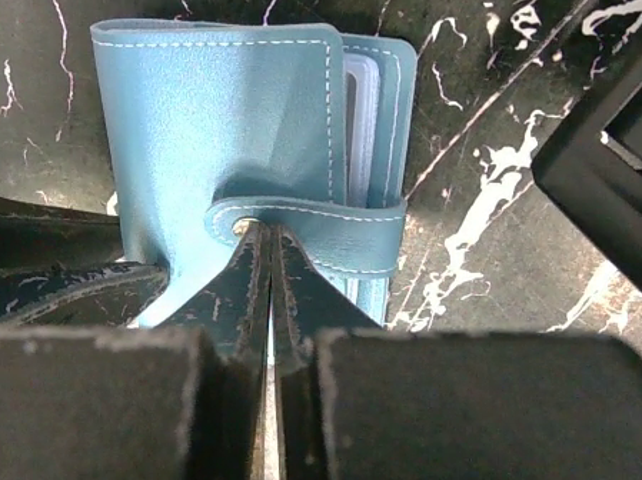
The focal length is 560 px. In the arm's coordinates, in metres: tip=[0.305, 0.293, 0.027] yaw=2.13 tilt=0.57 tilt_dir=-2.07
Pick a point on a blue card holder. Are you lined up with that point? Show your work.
Blue card holder: pixel (226, 116)
Where the gripper would land: (292, 209)
Error right in the image ≈ -0.012 m
Error up in the image ≈ 0.034 m
Image right, in the arm's axes = (cos(yaw), sin(yaw)) = (cos(2.13), sin(2.13)) = (-0.531, 0.848)
Image up, in the arm's axes = (-sin(yaw), cos(yaw)) = (-0.848, -0.531)
Move = error right * image right + error up * image up = -0.012 * (-0.531, 0.848) + 0.034 * (-0.848, -0.531) = (-0.022, -0.028) m
New position = tip + move = (0.305, 0.293) + (-0.022, -0.028) = (0.283, 0.265) m
Length of the move = sqrt((-0.022)^2 + (-0.028)^2) = 0.036 m
Lined up (within 0.02 m)? 0.036 >= 0.02, so no
